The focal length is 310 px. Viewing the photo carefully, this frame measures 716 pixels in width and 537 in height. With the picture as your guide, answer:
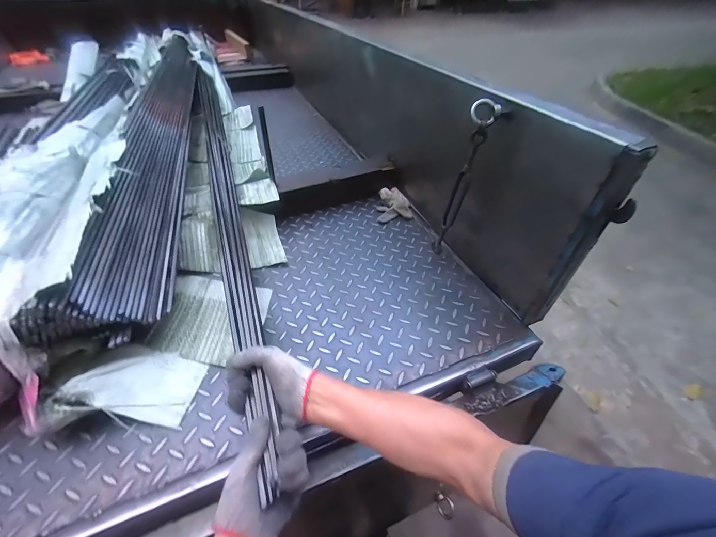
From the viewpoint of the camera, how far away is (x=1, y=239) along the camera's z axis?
0.56 meters

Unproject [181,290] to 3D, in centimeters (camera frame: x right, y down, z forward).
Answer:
(-40.8, 5.1, 73.0)

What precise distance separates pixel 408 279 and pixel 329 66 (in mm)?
1037

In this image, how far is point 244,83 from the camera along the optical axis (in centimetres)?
194.8

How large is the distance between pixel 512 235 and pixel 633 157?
0.840 ft

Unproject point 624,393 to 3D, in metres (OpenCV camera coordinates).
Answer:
(1.650, 0.773, 1.929)

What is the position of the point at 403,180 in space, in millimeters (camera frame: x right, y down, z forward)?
(153, -289, 1031)

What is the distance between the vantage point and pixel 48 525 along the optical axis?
1.403 ft

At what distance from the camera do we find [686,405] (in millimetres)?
1914

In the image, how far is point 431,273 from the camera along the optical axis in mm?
777

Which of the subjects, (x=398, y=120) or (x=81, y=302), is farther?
(x=398, y=120)

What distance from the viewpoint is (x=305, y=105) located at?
1.70 meters

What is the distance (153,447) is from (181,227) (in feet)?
1.62

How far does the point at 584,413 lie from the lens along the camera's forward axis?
4.744 feet

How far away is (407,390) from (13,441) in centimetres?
64.8

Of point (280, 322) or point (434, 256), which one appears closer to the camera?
point (280, 322)

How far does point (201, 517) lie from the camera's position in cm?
47.1

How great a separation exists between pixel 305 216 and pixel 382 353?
1.668 ft

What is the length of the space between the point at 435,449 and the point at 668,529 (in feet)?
0.71

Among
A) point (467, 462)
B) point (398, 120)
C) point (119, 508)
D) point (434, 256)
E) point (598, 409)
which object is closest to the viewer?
point (467, 462)

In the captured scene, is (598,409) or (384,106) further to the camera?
(598,409)

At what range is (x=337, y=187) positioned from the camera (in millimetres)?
1120

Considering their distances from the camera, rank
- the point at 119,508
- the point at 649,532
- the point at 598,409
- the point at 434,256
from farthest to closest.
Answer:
the point at 598,409, the point at 434,256, the point at 119,508, the point at 649,532
